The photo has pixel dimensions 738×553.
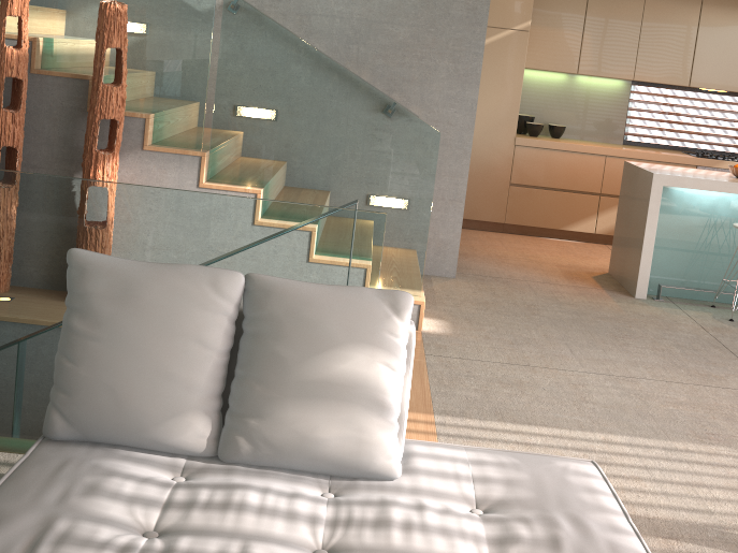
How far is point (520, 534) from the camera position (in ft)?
7.72

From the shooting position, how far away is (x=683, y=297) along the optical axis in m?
6.94

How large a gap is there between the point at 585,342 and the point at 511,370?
0.86 m

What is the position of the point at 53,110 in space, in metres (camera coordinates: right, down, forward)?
(-1.72, -0.91, 5.12)

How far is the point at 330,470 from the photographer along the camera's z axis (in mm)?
2566

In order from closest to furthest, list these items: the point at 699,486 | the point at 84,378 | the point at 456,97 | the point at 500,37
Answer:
1. the point at 84,378
2. the point at 699,486
3. the point at 456,97
4. the point at 500,37

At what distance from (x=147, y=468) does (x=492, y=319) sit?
3.54 meters

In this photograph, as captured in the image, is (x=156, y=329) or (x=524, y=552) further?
(x=156, y=329)

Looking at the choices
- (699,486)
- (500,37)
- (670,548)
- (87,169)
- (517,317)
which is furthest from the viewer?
(500,37)

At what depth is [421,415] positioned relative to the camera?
415cm

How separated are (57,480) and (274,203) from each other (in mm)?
1175

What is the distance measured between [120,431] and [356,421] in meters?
0.61

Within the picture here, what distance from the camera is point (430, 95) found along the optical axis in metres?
6.46

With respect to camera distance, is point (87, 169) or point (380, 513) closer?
point (380, 513)

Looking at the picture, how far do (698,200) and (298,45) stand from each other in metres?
3.30

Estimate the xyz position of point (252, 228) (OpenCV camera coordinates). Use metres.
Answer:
(-0.39, -0.16, 3.19)

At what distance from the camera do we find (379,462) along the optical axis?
101 inches

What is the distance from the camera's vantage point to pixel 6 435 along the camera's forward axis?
3.36m

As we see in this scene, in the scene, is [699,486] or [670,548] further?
[699,486]

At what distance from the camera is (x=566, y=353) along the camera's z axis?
527cm

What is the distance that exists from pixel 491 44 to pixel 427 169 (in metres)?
3.52

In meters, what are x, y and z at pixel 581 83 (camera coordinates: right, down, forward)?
(2.06, -1.87, 9.03)

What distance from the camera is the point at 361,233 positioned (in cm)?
319
